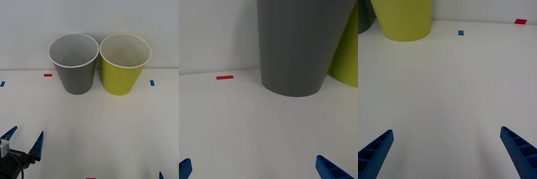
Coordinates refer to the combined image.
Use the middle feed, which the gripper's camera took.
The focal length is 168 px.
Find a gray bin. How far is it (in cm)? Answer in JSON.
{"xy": [300, 36], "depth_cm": 29.9}
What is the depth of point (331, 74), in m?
0.489
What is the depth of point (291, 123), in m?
0.313
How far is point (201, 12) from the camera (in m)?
0.390
